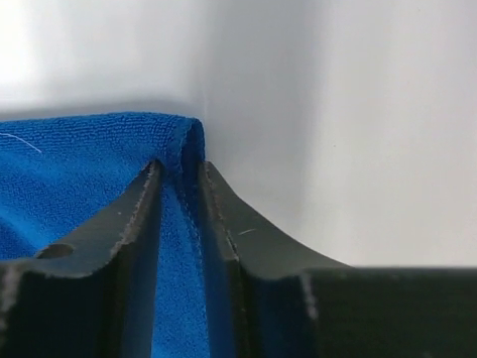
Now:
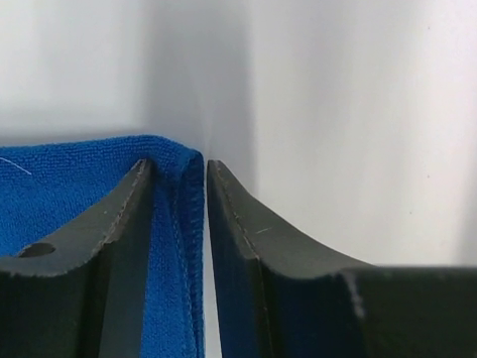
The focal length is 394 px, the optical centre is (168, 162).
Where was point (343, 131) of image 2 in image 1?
[383, 27]
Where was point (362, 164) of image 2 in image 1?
[410, 66]
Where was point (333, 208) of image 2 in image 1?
[375, 123]
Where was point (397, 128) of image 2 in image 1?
[457, 13]
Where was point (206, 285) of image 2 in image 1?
hidden
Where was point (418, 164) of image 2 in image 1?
out of view
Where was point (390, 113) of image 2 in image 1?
out of view
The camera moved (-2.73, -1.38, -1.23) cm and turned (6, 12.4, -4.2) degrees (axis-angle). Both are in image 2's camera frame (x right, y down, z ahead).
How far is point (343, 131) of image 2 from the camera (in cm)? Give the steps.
Same point in image 1: (383, 27)
Lens distortion: small
With the camera's turn undone = (383, 27) rotated by (-6, -12.4, 4.2) degrees = (285, 92)
Disparity in x = 285 − 343 = -58 px
Pixels from centre = 285 − 168 = 117 px
Depth = (focal length × move right − pixels from centre × move ahead) / disparity = (394 × (-2.73) − 117 × (-1.23)) / (-58) = (-1075.62 − (-143.91)) / (-58) = -931.71 / (-58) = 16.1 cm
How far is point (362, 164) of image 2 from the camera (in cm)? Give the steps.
Same point in image 1: (410, 66)
Lens distortion: too large to triangulate
Estimated depth ≈ 16.2 cm
